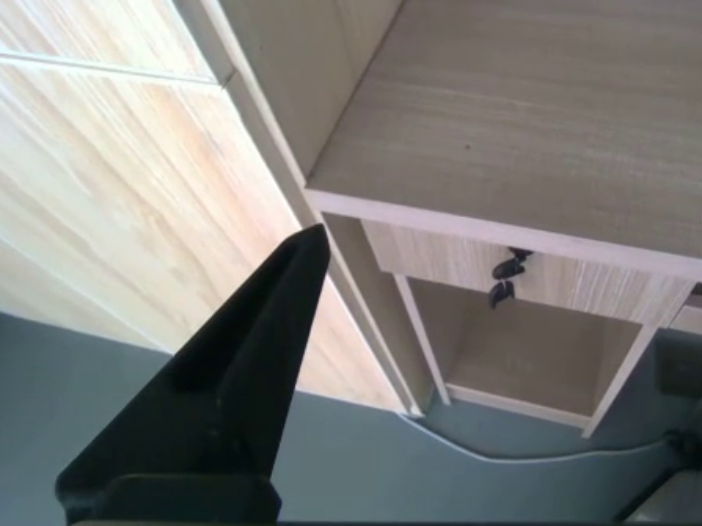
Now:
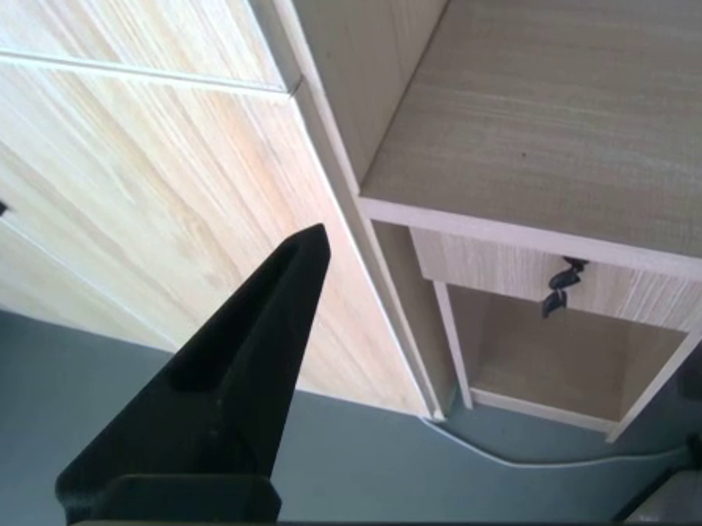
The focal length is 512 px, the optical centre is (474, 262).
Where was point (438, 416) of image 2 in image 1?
[415, 412]
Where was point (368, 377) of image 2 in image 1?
[340, 372]
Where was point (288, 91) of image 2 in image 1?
[219, 83]
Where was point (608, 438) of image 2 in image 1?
[584, 433]
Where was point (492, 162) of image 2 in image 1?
[437, 154]
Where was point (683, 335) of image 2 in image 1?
[639, 326]
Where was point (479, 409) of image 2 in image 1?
[457, 404]
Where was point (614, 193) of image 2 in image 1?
[555, 184]
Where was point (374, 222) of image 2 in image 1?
[325, 214]
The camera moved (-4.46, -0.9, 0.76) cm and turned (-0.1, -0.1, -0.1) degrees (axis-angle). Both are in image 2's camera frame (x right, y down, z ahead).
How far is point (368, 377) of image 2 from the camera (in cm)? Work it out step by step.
In image 1: (340, 372)
Lens distortion: small
Corrected for the turn = (340, 372) rotated by (0.1, 0.1, 0.1) degrees = (341, 371)
Disparity in x = 341 − 368 = -27 px
Pixels from centre = 341 − 474 = -133 px
Depth = (focal length × move right − pixels from centre × move ahead) ÷ disparity = (512 × (-4.46) − (-133) × 0.76) ÷ (-27) = (-2283.52 − (-101.08)) ÷ (-27) = -2182.44 ÷ (-27) = 80.8 cm
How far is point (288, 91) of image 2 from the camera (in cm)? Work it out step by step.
In image 1: (219, 83)
Lens distortion: small
Corrected for the turn = (219, 83) rotated by (0.1, 0.1, 0.1) degrees = (220, 82)
Disparity in x = 220 − 288 = -68 px
Pixels from centre = 220 − 474 = -254 px
Depth = (focal length × move right − pixels from centre × move ahead) ÷ disparity = (512 × (-4.46) − (-254) × 0.76) ÷ (-68) = (-2283.52 − (-193.04)) ÷ (-68) = -2090.48 ÷ (-68) = 30.7 cm
